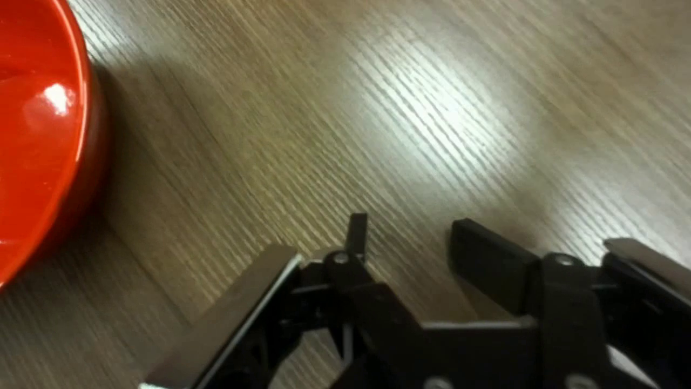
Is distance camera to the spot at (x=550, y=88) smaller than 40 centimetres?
yes

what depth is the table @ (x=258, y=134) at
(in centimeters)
19.1 centimetres

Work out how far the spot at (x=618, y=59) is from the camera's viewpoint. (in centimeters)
17.4 centimetres

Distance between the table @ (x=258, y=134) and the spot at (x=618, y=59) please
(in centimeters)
16.5 centimetres

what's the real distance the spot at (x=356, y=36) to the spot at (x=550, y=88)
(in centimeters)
9.2 centimetres

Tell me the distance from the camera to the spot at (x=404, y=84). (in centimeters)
18.5 centimetres

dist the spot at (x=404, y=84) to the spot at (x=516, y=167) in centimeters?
6.3 centimetres

